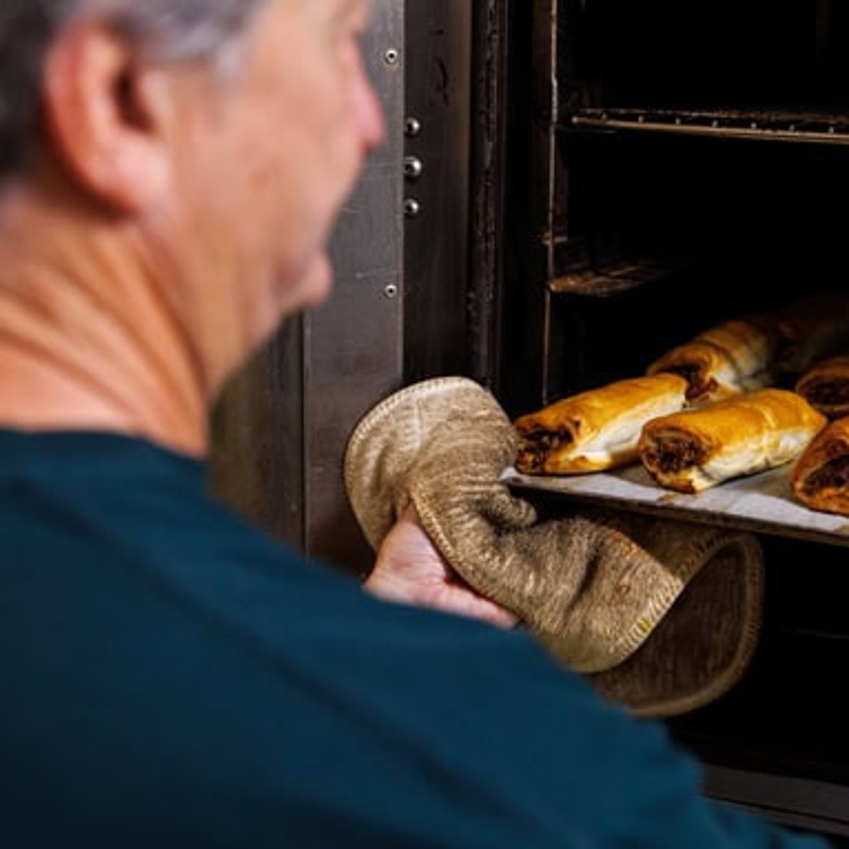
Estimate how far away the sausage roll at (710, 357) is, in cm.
252.3
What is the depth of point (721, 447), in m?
2.15
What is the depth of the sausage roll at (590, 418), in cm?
217.8
